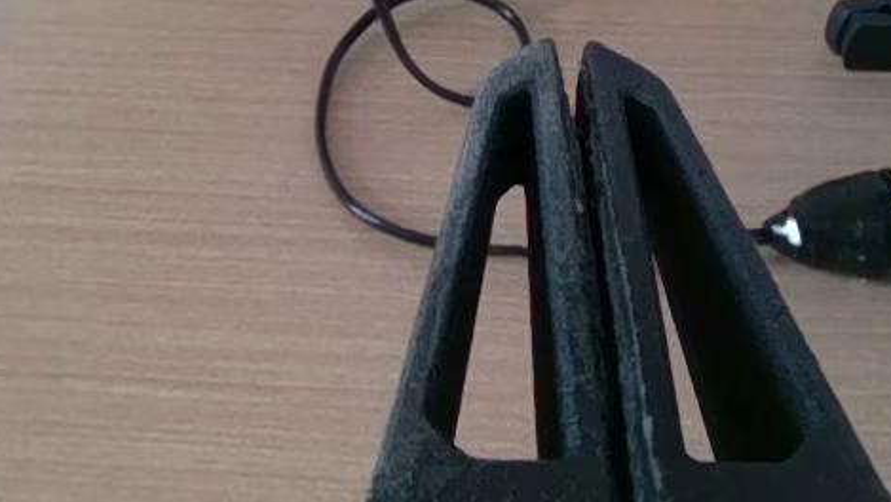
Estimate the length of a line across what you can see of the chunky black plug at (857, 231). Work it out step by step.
Physical size ≈ 3.1 cm
Endpoints: (840, 177), (871, 277)
Size in the image = √((871 − 840)² + (277 − 177)²) = 105 px
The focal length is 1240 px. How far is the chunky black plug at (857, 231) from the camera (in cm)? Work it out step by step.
Distance = focal length × physical size / size in the image = 1240 × 3.1 / 105 = 36.6 cm
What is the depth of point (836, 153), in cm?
41.3
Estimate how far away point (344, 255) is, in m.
0.379
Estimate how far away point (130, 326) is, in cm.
36.0
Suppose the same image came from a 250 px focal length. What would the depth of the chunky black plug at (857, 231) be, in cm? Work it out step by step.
Distance = focal length × physical size / size in the image = 250 × 3.1 / 105 = 7.4 cm
